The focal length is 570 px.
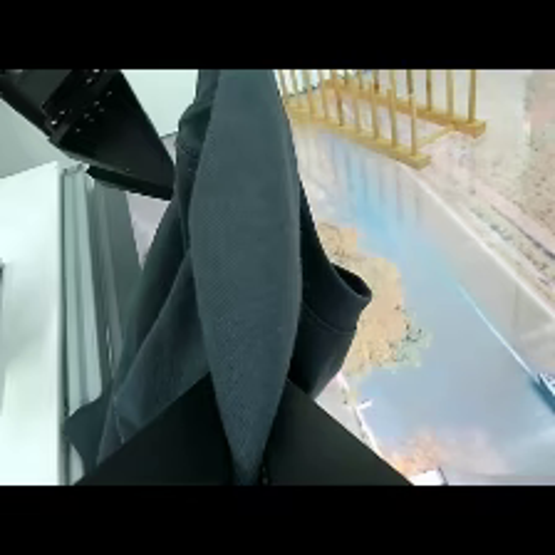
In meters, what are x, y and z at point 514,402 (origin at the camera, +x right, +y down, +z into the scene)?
(0.226, 0.078, 0.471)

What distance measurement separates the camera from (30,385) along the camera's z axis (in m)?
0.63

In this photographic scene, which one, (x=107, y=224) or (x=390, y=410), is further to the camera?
(x=107, y=224)

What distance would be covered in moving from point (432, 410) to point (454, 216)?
0.29 m

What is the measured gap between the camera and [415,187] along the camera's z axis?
2.459 ft

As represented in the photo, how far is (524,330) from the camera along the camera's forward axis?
526 mm

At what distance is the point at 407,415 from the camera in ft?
1.59

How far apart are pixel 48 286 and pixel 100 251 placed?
0.09 meters

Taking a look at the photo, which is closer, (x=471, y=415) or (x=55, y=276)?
(x=471, y=415)

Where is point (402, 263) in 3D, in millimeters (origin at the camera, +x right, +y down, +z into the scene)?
(181, -50, 635)

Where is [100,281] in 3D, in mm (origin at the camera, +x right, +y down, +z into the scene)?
(-188, -36, 762)

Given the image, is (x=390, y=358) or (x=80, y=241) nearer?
(x=390, y=358)

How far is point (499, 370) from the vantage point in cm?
49.9

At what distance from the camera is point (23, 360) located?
66.5cm

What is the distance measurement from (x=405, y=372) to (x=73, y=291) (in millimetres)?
446

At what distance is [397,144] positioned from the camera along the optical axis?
0.83 metres

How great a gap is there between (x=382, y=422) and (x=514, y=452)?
10.1 cm

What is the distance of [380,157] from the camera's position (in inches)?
32.71

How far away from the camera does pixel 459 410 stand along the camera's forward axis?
1.566 feet

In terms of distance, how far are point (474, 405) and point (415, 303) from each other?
137 millimetres

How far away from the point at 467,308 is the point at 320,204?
27.6cm
